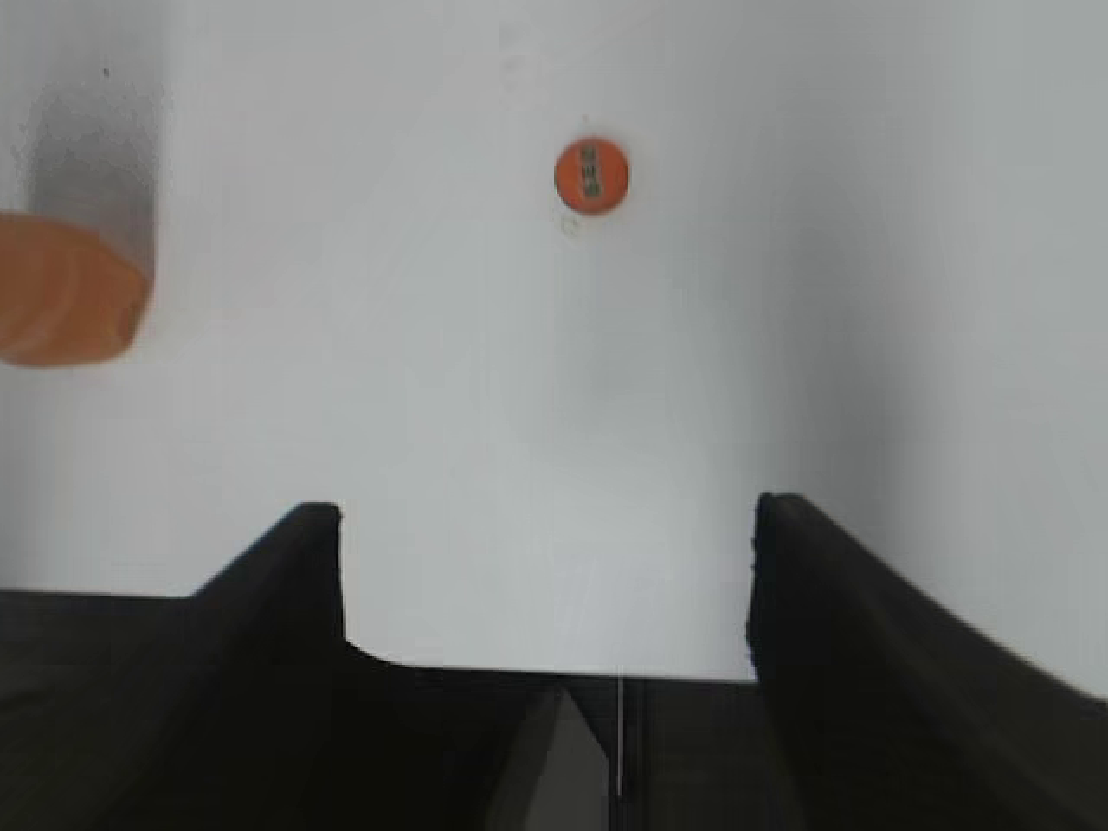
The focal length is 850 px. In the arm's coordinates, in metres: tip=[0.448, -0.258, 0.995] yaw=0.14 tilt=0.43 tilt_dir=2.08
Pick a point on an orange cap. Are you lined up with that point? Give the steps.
Orange cap: at (594, 172)
Where the gripper would land: (625, 439)
Offset right in the picture ≈ -0.011 m
Offset up in the picture ≈ 0.097 m
Picture right, in the arm's axes = (cos(yaw), sin(yaw)) = (cos(0.14), sin(0.14)) = (0.990, 0.140)
Picture up, in the arm's axes = (-sin(yaw), cos(yaw)) = (-0.140, 0.990)
Move = offset right × picture right + offset up × picture up = -0.011 × (0.990, 0.140) + 0.097 × (-0.140, 0.990) = (-0.024, 0.094) m
New position = tip + move = (0.448, -0.258) + (-0.024, 0.094) = (0.424, -0.164) m
Distance to move = √((-0.024)² + 0.094²) = 0.097 m
Lined up (within 0.02 m)? 0.097 ≥ 0.02, so no
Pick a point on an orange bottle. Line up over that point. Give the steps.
Orange bottle: at (71, 295)
Where the gripper would land: (625, 439)
Offset right in the picture ≈ -0.194 m
Offset up in the picture ≈ 0.054 m
Picture right, in the arm's axes = (cos(yaw), sin(yaw)) = (cos(0.14), sin(0.14)) = (0.990, 0.140)
Picture up, in the arm's axes = (-sin(yaw), cos(yaw)) = (-0.140, 0.990)
Move = offset right × picture right + offset up × picture up = -0.194 × (0.990, 0.140) + 0.054 × (-0.140, 0.990) = (-0.200, 0.026) m
New position = tip + move = (0.448, -0.258) + (-0.200, 0.026) = (0.248, -0.232) m
Distance to move = √((-0.200)² + 0.026²) = 0.202 m
Lined up already (within 0.02 m)? 0.202 ≥ 0.02, so no
